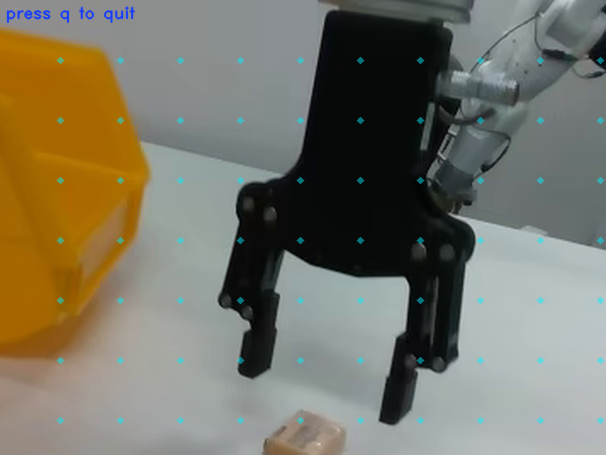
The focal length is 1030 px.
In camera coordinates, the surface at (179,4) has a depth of 81.8 cm.
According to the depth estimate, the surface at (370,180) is 35.4 cm from the camera.
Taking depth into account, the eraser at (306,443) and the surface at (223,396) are 6.3 cm apart.
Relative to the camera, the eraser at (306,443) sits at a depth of 41.1 cm.
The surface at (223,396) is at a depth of 46.2 cm.
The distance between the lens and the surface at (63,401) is 42.8 cm.
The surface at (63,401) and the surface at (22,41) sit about 19.6 cm from each other.
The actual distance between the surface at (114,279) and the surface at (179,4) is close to 33.5 cm.
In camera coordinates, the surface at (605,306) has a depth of 67.6 cm.
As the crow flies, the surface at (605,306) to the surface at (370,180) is 36.7 cm.
